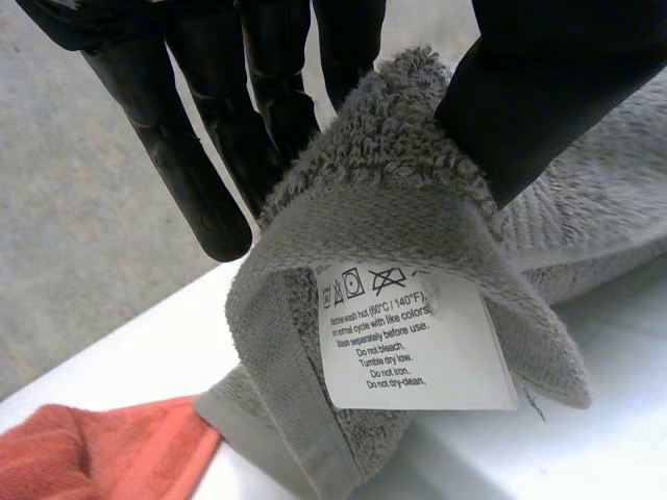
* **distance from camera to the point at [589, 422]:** 0.182 m
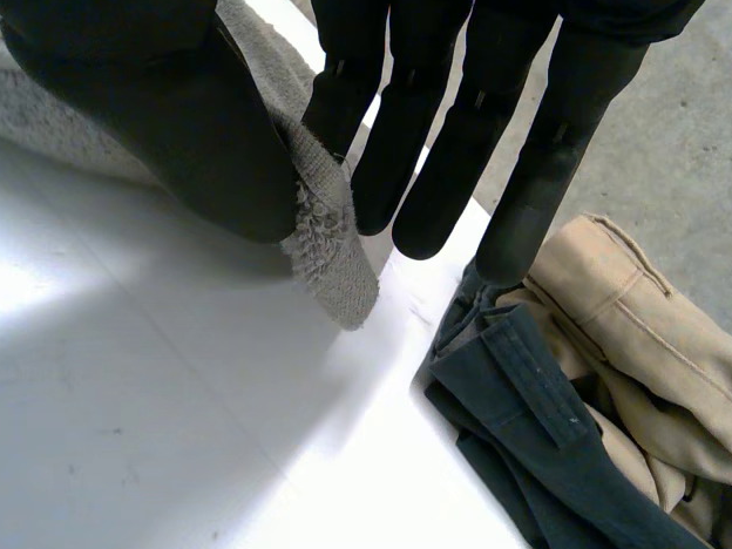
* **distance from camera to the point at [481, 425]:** 0.228 m
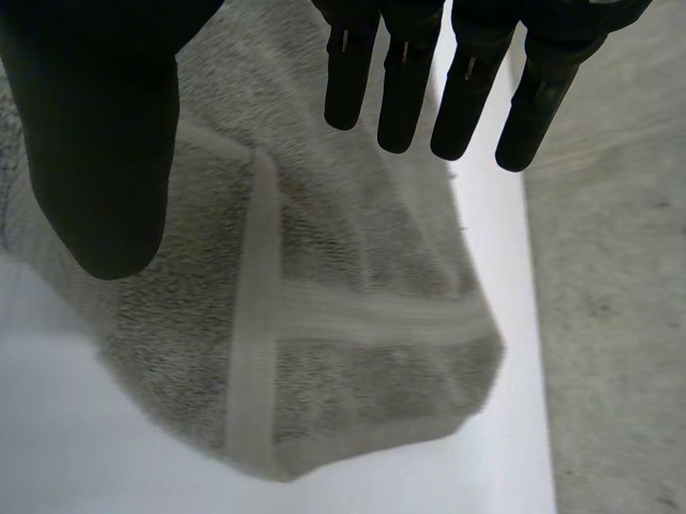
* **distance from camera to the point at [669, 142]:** 0.490 m
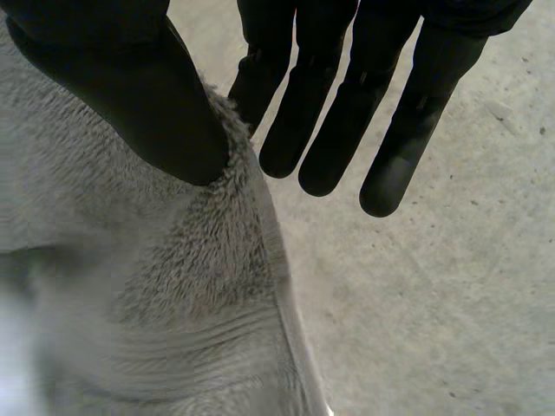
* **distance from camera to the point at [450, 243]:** 0.595 m
